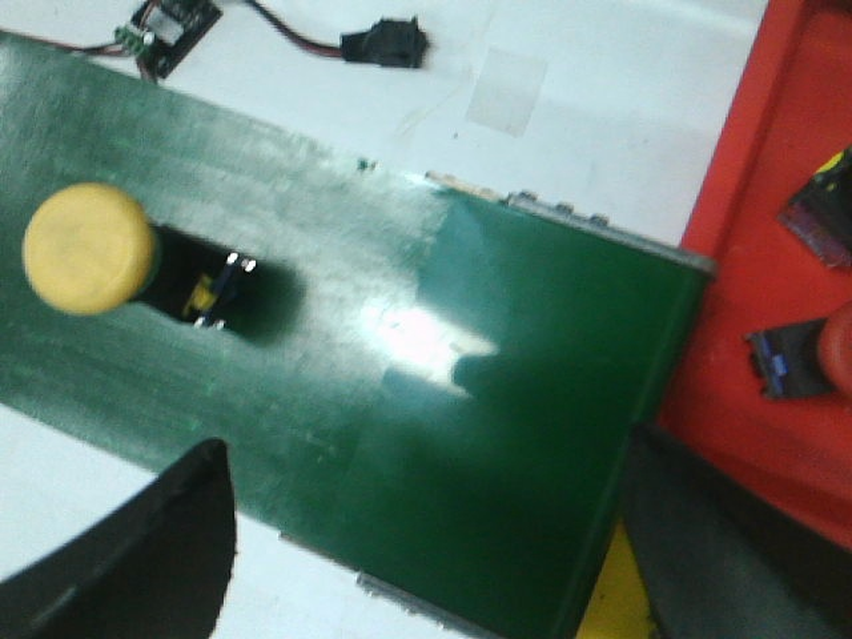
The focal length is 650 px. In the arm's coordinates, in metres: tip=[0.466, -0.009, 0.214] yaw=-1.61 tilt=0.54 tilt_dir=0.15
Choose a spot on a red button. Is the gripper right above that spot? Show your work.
Red button: pixel (835, 349)
Where the gripper would land: (476, 448)
Offset right in the image ≈ 0.120 m
Offset up in the image ≈ 0.031 m
Image right, in the arm's axes = (cos(yaw), sin(yaw)) = (cos(-1.61), sin(-1.61)) = (-0.039, -0.999)
Image up, in the arm's axes = (-sin(yaw), cos(yaw)) = (0.999, -0.039)
Move = offset right * image right + offset up * image up = 0.120 * (-0.039, -0.999) + 0.031 * (0.999, -0.039) = (0.026, -0.121) m
Target = tip + move = (0.466, -0.009) + (0.026, -0.121) = (0.492, -0.130) m
Length of the move = sqrt(0.026^2 + (-0.121)^2) = 0.124 m
Lined up (within 0.02 m)? 0.124 >= 0.02, so no
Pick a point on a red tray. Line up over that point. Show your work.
Red tray: pixel (772, 226)
Where the gripper would land: (476, 448)
Offset right in the image ≈ 0.132 m
Offset up in the image ≈ 0.092 m
Image right, in the arm's axes = (cos(yaw), sin(yaw)) = (cos(-1.61), sin(-1.61)) = (-0.039, -0.999)
Image up, in the arm's axes = (-sin(yaw), cos(yaw)) = (0.999, -0.039)
Move = offset right * image right + offset up * image up = 0.132 * (-0.039, -0.999) + 0.092 * (0.999, -0.039) = (0.087, -0.135) m
Target = tip + move = (0.466, -0.009) + (0.087, -0.135) = (0.553, -0.144) m
Length of the move = sqrt(0.087^2 + (-0.135)^2) = 0.161 m
Already lined up (within 0.02 m)? 0.161 >= 0.02, so no
